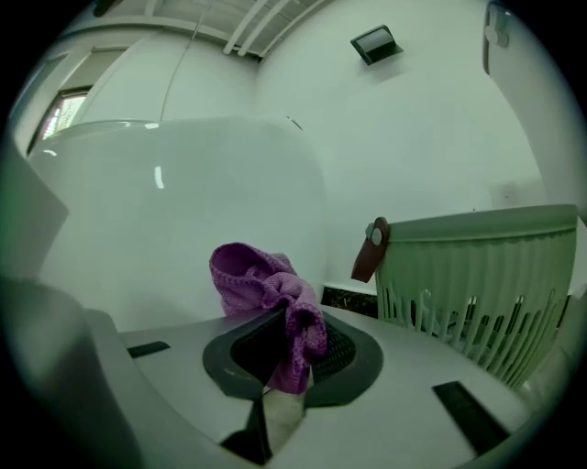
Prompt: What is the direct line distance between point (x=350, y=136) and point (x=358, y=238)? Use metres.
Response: About 0.379 m

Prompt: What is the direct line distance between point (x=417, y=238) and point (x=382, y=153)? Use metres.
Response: About 0.417 m

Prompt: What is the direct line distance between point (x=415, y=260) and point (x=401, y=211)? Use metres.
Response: About 0.329 m

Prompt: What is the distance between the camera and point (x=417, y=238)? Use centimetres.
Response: About 8.9 cm

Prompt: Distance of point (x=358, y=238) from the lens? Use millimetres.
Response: About 445 mm

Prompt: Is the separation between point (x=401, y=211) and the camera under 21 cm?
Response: Nope

